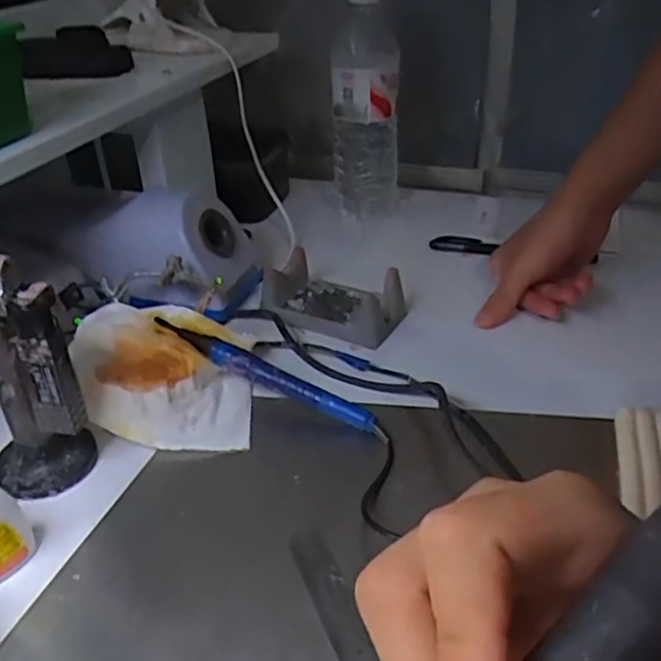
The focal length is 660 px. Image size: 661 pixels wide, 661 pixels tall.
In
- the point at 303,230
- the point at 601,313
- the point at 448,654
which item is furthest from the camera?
the point at 303,230

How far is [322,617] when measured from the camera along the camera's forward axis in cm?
31.7

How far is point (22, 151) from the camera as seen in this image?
0.43 m

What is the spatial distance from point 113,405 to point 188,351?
0.06 m

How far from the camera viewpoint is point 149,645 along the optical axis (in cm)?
31.3

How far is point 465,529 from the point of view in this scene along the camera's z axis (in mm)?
145

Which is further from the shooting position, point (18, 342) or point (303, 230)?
point (303, 230)

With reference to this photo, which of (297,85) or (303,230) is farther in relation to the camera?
(297,85)

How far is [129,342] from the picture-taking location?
0.45 metres

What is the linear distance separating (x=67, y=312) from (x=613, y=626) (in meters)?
0.47

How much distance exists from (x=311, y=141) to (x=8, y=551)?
0.85 m

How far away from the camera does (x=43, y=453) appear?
0.40 meters

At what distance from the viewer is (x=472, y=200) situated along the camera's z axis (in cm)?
76.4

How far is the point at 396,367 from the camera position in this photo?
47.9 centimetres

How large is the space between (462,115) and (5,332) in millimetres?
725

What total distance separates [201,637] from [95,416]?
161 millimetres

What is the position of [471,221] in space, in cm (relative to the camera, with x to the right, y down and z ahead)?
(15.9, -12.3, 74.8)

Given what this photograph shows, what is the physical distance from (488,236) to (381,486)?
381 millimetres

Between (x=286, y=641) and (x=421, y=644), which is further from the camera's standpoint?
(x=286, y=641)

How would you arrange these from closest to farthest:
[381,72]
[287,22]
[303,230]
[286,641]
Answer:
1. [286,641]
2. [381,72]
3. [303,230]
4. [287,22]

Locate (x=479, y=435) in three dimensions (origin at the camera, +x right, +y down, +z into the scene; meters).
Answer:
(0.095, 0.067, 0.424)

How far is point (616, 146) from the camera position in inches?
18.81

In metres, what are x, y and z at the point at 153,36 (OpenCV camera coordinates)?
(-0.189, -0.314, 0.704)
